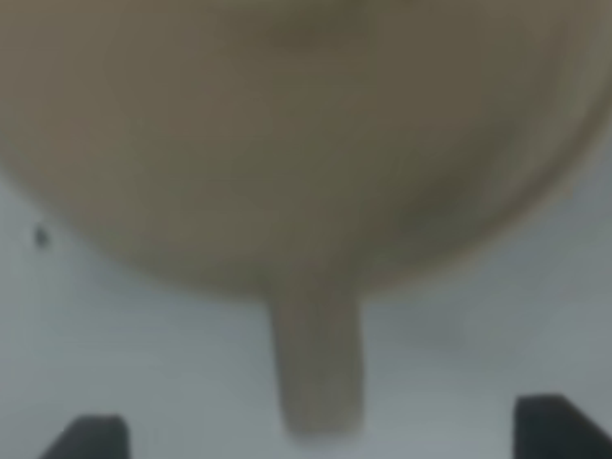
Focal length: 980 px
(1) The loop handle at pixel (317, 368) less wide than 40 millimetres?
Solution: yes
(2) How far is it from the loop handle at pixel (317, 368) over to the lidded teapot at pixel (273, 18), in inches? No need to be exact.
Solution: About 2 inches apart.
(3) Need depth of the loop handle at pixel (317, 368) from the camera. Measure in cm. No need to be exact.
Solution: 17 centimetres.
